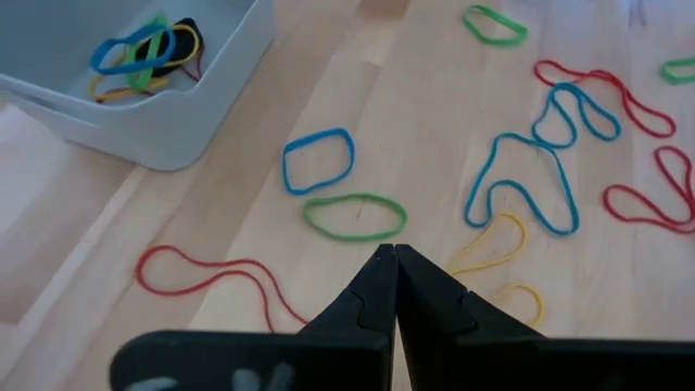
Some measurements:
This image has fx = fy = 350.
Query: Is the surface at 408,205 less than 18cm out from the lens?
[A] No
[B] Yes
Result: A
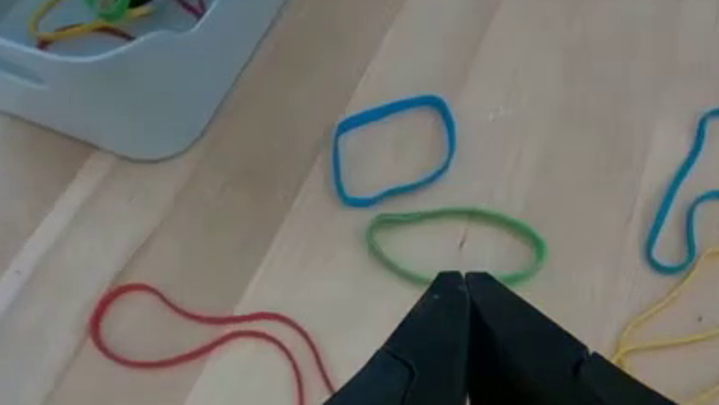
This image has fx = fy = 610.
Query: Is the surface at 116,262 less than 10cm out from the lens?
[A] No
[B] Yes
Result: A
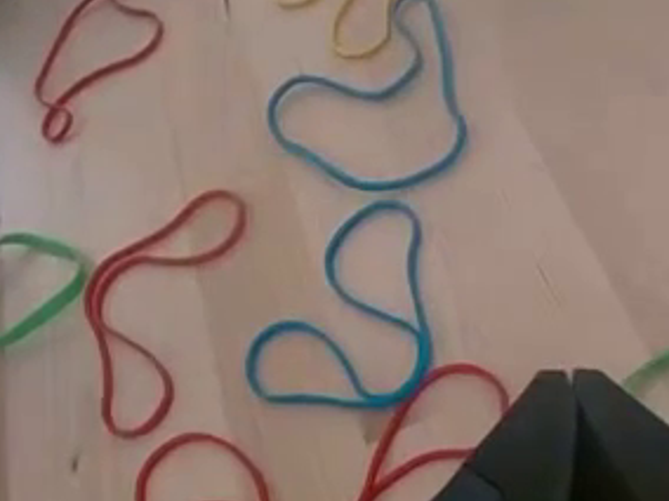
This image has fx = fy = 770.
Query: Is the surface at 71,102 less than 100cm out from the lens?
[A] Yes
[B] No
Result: A
